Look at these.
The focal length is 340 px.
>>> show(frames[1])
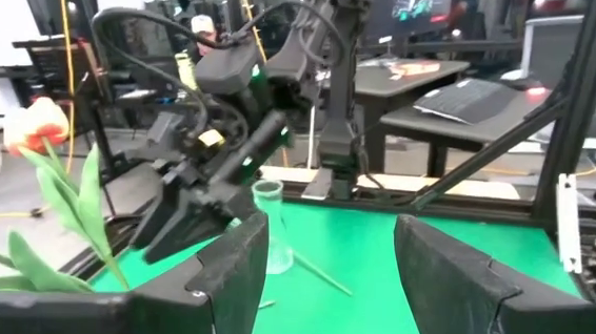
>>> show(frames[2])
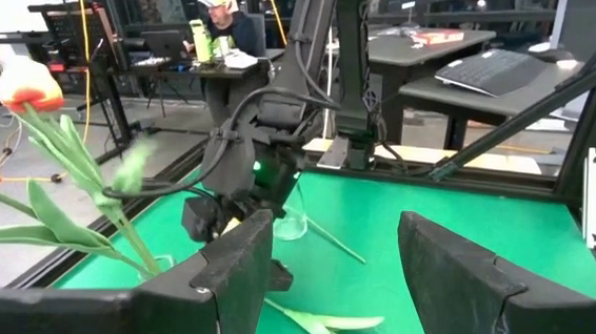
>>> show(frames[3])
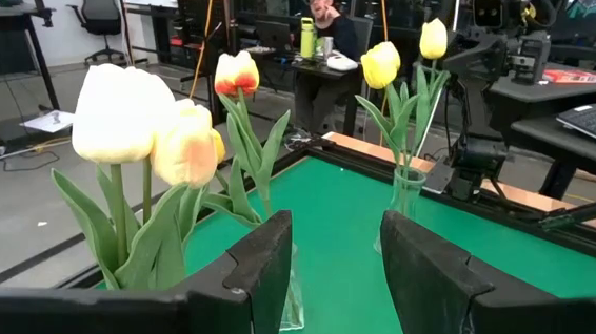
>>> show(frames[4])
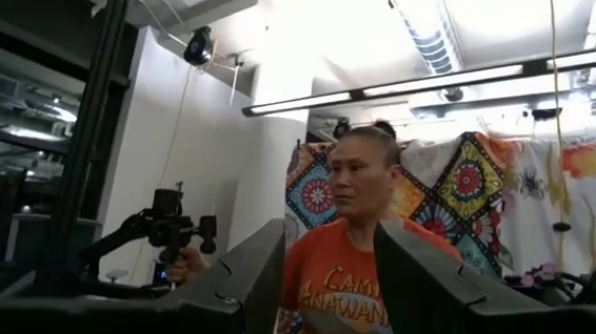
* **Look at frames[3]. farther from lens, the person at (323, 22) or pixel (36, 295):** person at (323, 22)
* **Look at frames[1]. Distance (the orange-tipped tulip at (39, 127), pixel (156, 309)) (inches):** 12.7
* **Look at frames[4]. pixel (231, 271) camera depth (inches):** 2.7
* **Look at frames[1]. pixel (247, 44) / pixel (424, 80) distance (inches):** 36.8
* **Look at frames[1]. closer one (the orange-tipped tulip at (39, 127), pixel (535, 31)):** orange-tipped tulip at (39, 127)
